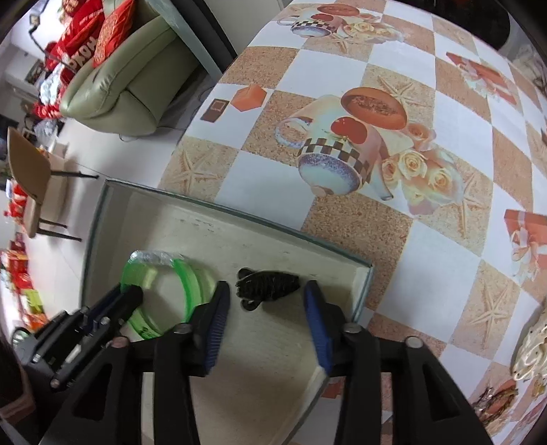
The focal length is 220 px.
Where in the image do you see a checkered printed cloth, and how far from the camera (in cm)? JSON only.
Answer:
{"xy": [431, 139], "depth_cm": 12.6}

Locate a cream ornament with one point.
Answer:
(534,349)

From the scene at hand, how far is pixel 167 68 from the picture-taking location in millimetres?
647

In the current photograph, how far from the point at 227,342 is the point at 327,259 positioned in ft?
0.294

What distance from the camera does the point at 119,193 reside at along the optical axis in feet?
0.538

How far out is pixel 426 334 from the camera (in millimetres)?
106

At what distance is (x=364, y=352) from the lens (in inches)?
2.44

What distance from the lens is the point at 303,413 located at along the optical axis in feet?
0.288

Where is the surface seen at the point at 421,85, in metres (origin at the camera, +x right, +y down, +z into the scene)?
(0.133, -0.123, 0.132)

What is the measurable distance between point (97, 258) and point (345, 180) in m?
0.223

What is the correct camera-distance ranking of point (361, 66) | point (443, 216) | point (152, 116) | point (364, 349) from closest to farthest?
point (364, 349)
point (443, 216)
point (361, 66)
point (152, 116)

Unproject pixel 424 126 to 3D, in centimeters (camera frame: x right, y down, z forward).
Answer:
(11.9, -7.6, 12.8)

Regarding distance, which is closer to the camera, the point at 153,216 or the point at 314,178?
the point at 314,178

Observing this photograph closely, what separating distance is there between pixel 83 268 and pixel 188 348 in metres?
0.165

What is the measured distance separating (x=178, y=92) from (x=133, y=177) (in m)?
0.549

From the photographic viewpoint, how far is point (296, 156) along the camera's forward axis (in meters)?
0.150

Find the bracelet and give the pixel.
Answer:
(187, 278)

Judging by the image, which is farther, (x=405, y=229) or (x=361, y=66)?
(x=361, y=66)

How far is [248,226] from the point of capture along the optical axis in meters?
0.136

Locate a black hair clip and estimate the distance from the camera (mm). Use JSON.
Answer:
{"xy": [268, 285], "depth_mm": 118}

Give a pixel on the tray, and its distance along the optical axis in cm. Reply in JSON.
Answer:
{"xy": [236, 232], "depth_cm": 14.7}

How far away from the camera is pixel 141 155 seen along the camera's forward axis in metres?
1.001
